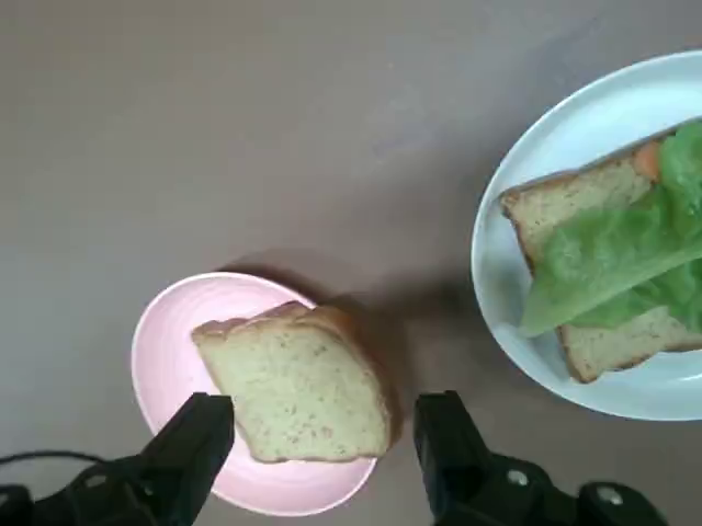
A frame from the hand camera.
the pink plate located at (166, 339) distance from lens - 32.3 centimeters
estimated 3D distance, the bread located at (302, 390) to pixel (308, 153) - 14.9 centimeters
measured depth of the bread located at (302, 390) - 26.7 centimeters
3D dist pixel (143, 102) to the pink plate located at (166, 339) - 17.2 centimeters
